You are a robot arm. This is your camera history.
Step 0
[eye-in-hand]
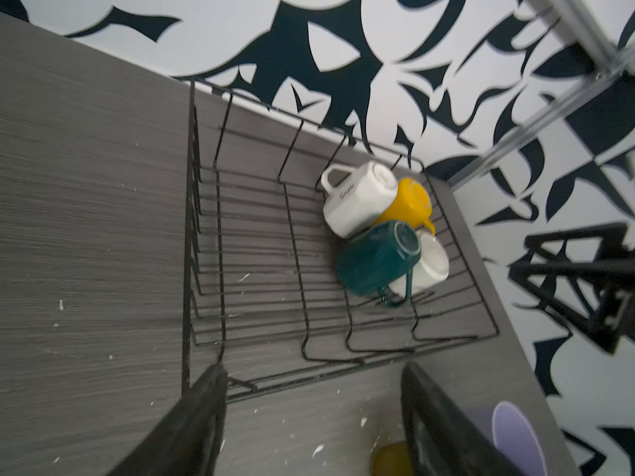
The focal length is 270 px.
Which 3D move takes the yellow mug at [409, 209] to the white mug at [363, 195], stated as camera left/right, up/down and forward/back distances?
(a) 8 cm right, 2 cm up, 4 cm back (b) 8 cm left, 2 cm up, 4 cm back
(b) 8 cm left, 2 cm up, 4 cm back
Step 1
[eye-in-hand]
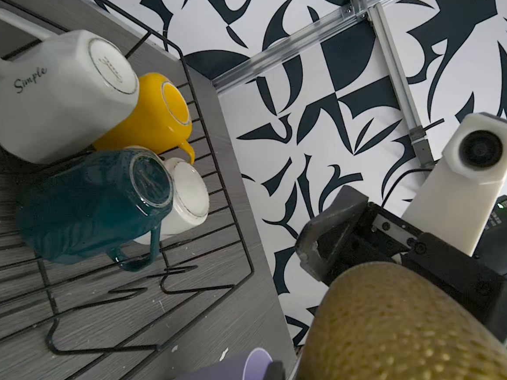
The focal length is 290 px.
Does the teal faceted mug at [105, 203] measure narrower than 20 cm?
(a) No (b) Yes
(b) Yes
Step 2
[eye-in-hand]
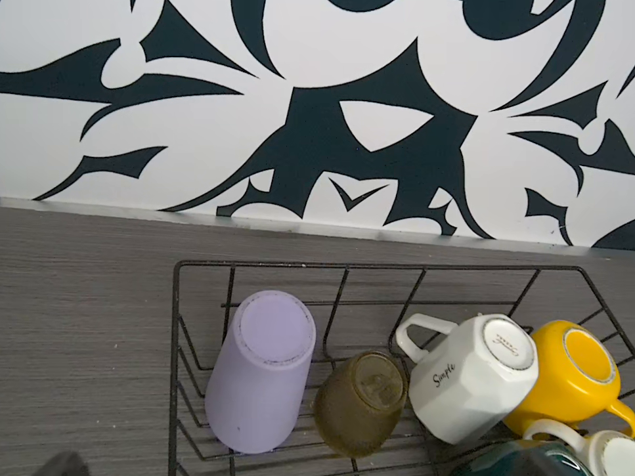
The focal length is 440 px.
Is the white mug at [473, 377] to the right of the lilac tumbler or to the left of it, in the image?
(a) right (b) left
(a) right
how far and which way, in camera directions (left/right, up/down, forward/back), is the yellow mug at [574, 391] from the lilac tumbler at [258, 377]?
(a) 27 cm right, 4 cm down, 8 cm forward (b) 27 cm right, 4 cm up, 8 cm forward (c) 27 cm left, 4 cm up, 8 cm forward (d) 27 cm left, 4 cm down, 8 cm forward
(a) 27 cm right, 4 cm down, 8 cm forward
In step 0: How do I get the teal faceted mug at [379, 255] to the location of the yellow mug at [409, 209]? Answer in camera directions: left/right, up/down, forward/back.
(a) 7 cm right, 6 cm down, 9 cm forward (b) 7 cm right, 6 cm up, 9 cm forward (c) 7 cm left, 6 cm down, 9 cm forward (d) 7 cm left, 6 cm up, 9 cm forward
(b) 7 cm right, 6 cm up, 9 cm forward
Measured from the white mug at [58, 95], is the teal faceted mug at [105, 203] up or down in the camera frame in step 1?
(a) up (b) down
(b) down
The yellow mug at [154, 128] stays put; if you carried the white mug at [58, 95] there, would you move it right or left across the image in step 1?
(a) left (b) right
(b) right
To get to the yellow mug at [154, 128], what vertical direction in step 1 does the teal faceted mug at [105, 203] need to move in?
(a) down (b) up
(b) up
